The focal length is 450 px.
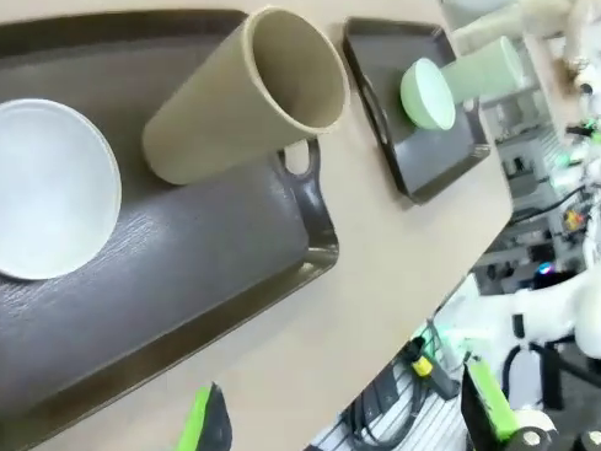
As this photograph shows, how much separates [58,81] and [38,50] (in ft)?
0.108

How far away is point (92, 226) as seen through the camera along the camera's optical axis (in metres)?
0.292

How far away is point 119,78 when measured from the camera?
0.364 m

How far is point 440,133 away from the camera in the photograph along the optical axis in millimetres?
819

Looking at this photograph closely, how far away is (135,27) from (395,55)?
1.664ft

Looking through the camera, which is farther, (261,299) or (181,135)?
(261,299)

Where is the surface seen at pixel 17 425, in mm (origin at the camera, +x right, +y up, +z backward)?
(-194, -137, -241)

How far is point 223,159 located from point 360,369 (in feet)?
1.237

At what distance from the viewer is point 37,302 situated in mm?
279

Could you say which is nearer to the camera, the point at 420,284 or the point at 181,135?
the point at 181,135

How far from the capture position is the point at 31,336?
270mm

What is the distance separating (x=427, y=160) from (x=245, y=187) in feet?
1.366

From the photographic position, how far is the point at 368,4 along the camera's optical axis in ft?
2.637

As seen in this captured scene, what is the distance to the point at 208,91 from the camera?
0.288 metres

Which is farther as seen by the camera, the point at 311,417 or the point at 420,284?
the point at 420,284

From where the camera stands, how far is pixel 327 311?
548mm

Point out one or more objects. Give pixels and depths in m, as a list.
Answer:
- white bowl (35, 187): 0.279 m
- tan tumbler (247, 96): 0.263 m

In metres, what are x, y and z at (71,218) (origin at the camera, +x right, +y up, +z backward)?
(-0.163, 0.005, -0.291)
